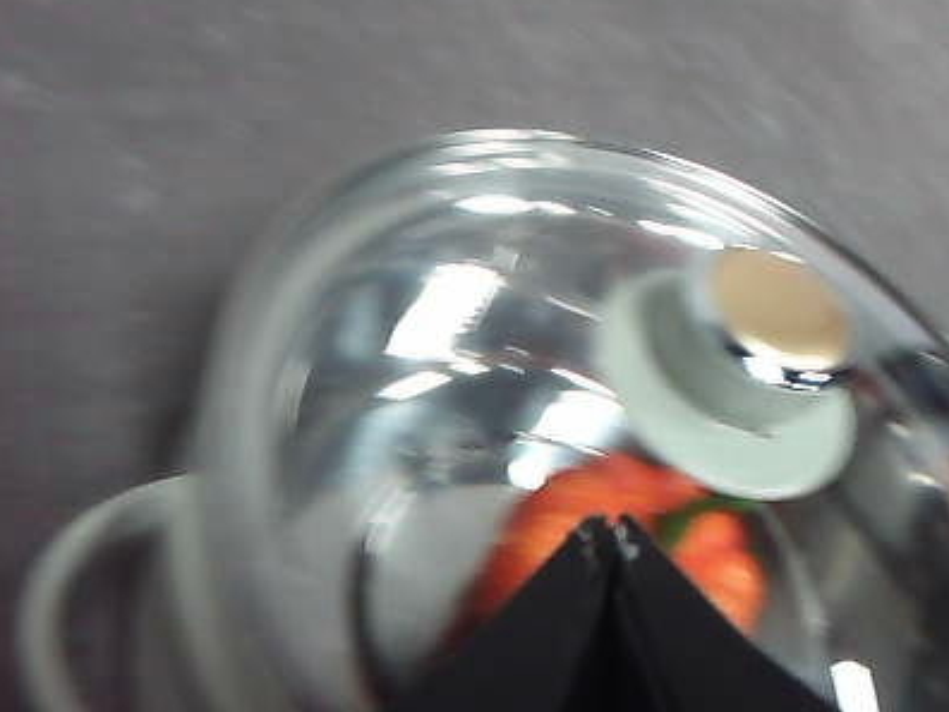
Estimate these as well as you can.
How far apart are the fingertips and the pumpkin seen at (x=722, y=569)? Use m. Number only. 0.196
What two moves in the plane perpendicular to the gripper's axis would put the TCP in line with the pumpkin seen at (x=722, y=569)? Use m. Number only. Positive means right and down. [0.032, 0.102]
